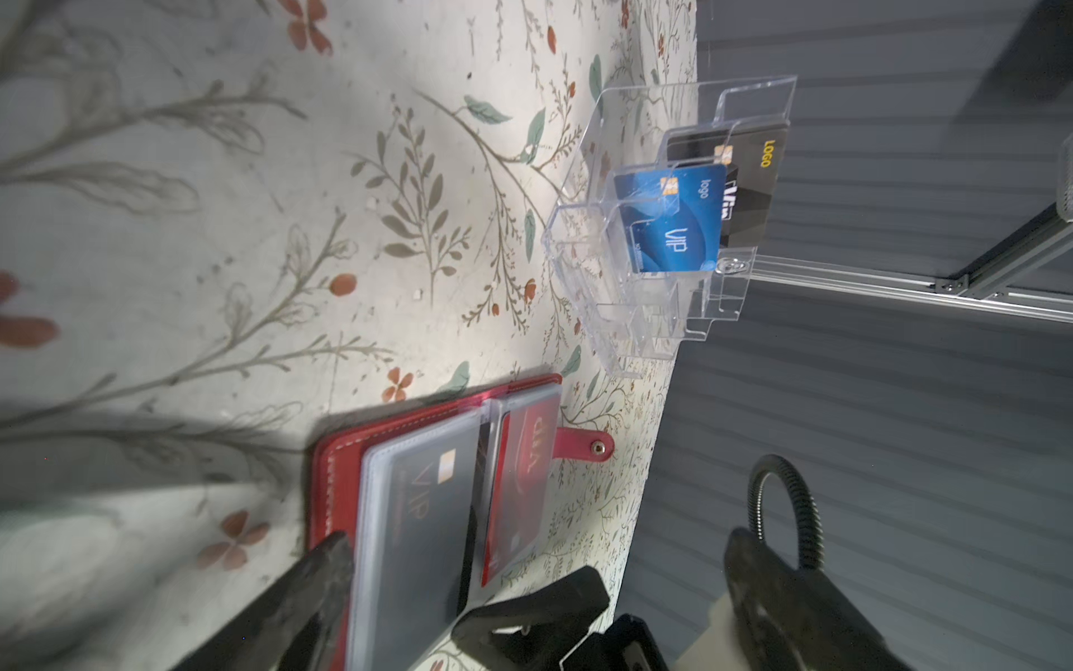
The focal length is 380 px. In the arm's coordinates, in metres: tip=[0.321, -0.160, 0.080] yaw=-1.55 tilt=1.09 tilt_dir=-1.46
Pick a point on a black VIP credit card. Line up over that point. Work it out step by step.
Black VIP credit card: pixel (426, 510)
Going straight down, the gripper lands at: (393, 478)
Gap right in the image ≈ 0.011 m
Gap up in the image ≈ -0.021 m
Image right, in the arm's axes = (cos(yaw), sin(yaw)) = (cos(-1.55), sin(-1.55)) = (0.021, -1.000)
Image up, in the arm's axes = (-sin(yaw), cos(yaw)) = (1.000, 0.021)
Move = gap right × image right + gap up × image up = 0.011 × (0.021, -1.000) + (-0.021) × (1.000, 0.021) = (-0.021, -0.011) m
Goal = tip + move = (0.321, -0.160) + (-0.021, -0.011) = (0.300, -0.171) m
Distance to move = √((-0.021)² + (-0.011)²) = 0.024 m
Lined up already (within 0.02 m)? 0.024 ≥ 0.02, so no
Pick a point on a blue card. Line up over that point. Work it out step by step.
Blue card: pixel (674, 222)
Going straight down, the gripper lands at: (393, 478)
Gap right in the image ≈ 0.172 m
Gap up in the image ≈ 0.057 m
Image right, in the arm's axes = (cos(yaw), sin(yaw)) = (cos(-1.55), sin(-1.55)) = (0.021, -1.000)
Image up, in the arm's axes = (-sin(yaw), cos(yaw)) = (1.000, 0.021)
Move = gap right × image right + gap up × image up = 0.172 × (0.021, -1.000) + 0.057 × (1.000, 0.021) = (0.061, -0.171) m
Goal = tip + move = (0.321, -0.160) + (0.061, -0.171) = (0.382, -0.331) m
Distance to move = √(0.061² + (-0.171)²) = 0.182 m
Lined up already (within 0.02 m)? 0.182 ≥ 0.02, so no
